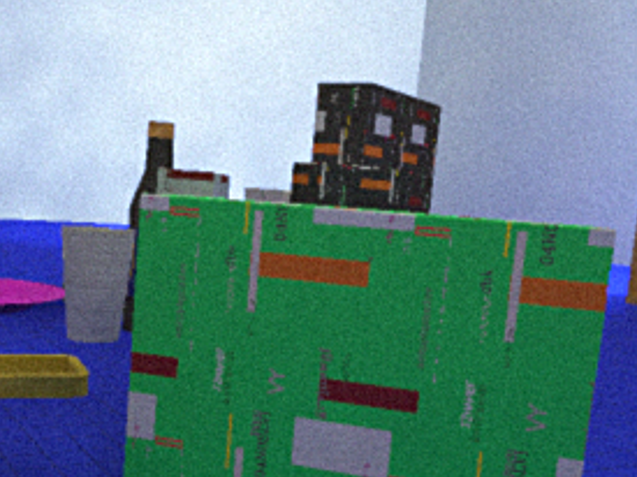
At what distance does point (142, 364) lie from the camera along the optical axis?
0.410m

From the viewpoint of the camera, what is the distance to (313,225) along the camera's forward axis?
1.290ft

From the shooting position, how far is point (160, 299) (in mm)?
407

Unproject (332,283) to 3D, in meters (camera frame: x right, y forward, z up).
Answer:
(0.006, 0.393, -0.022)

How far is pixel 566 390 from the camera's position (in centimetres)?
37.8

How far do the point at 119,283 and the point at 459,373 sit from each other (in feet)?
1.602

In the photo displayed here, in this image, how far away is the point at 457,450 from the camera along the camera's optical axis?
1.268 ft

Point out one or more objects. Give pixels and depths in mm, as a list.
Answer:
- tray (31, 385): 565 mm
- cup (96, 281): 778 mm

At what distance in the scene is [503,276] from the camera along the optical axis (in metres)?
0.381

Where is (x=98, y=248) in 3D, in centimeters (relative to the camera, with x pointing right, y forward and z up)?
(-21.7, 77.3, -1.0)

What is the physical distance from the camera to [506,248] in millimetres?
380

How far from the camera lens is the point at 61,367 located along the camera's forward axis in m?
0.642
